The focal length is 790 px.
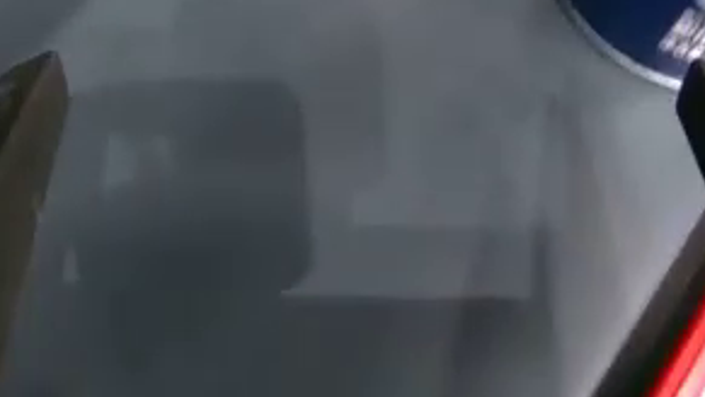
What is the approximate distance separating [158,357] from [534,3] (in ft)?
0.371

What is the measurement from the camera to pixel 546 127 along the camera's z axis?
17.3 cm

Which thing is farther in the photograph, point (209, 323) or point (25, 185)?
point (209, 323)

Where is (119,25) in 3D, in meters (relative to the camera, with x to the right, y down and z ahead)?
(-0.055, -0.041, 0.181)

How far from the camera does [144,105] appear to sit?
175 mm

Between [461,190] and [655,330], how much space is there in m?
0.047

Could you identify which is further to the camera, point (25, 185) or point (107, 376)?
point (107, 376)

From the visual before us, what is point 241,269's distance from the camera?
0.538ft

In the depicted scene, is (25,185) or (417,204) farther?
(417,204)

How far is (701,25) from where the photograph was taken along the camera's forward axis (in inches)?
5.53

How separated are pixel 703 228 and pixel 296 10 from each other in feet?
0.327

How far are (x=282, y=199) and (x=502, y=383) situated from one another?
57mm

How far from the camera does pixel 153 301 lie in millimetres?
162

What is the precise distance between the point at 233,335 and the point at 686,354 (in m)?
0.088

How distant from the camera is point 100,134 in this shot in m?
0.173

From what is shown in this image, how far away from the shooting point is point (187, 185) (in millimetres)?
169

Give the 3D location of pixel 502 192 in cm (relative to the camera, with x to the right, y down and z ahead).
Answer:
(3.1, -0.2, 16.9)

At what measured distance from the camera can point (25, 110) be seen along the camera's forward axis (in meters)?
0.106

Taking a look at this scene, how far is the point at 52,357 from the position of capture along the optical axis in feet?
0.519

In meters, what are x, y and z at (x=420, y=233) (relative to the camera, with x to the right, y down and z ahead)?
(0.013, 0.007, 0.166)
